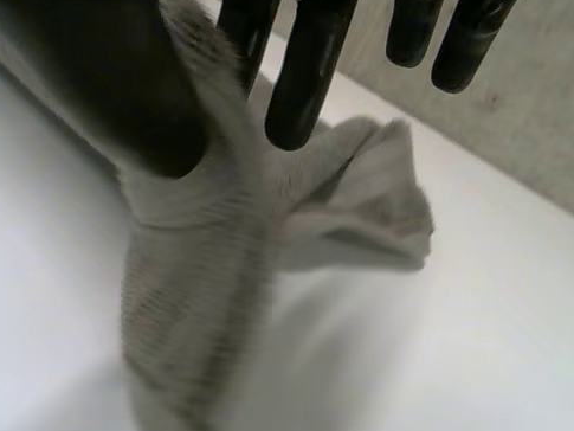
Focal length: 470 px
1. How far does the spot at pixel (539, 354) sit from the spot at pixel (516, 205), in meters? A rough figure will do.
0.23 m.
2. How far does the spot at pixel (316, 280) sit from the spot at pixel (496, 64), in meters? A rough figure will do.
0.44 m.
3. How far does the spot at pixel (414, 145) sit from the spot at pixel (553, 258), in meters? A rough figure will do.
0.20 m.
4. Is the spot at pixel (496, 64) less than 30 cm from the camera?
No.
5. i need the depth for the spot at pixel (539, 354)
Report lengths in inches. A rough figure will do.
15 in.
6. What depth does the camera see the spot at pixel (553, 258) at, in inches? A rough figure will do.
20 in.
